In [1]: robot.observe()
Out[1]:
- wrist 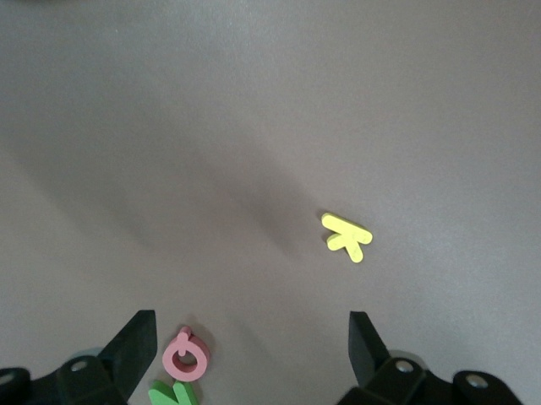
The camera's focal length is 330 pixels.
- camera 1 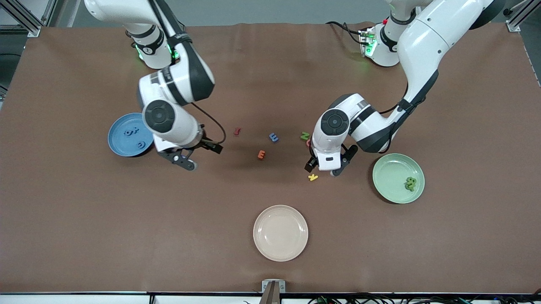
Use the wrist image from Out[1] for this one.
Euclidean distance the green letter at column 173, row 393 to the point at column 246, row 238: 13.3 centimetres
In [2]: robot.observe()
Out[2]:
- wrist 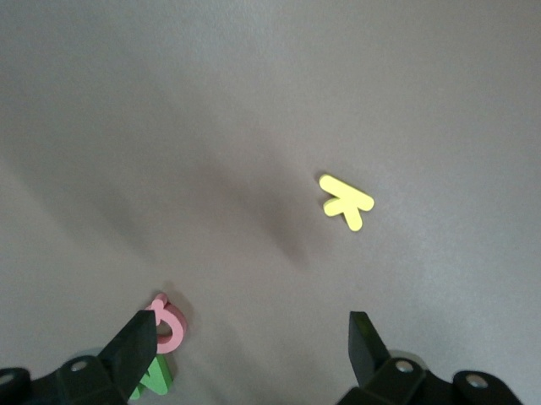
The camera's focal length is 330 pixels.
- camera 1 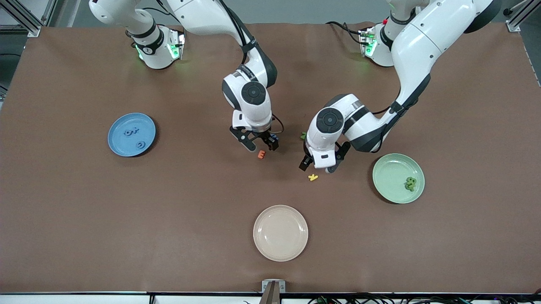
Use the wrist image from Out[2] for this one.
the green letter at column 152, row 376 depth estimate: 21.8 centimetres
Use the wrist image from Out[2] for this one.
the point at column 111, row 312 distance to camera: 21.8 centimetres
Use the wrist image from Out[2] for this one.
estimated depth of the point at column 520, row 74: 17.6 centimetres
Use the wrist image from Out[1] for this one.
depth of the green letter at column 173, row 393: 24.3 centimetres
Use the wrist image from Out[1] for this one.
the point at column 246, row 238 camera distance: 22.1 centimetres
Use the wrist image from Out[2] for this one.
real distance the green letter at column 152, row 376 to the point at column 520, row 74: 28.7 centimetres
